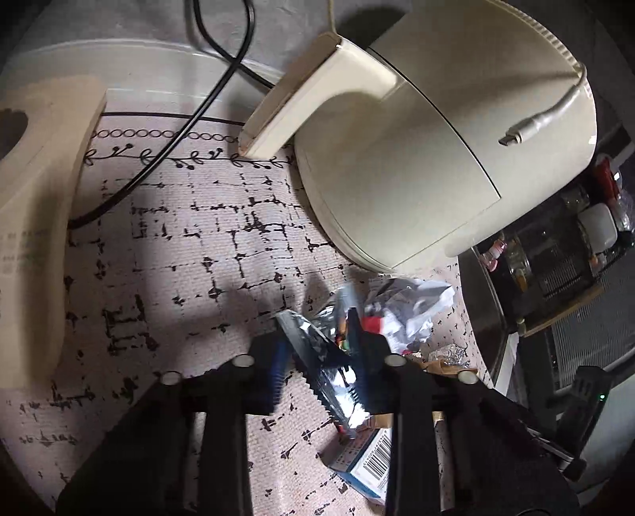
- camera-to-cream air fryer at pixel 437,151 distance (m): 0.124
- the silver foil wrapper at pixel 322,357 depth value (m): 0.116
- closer to viewer the spot at 376,166 vs the pink mat at pixel 167,246: pink mat at pixel 167,246
- camera depth of the spot at 485,249 (m): 0.490
- the spot at 289,278 depth (m): 0.165
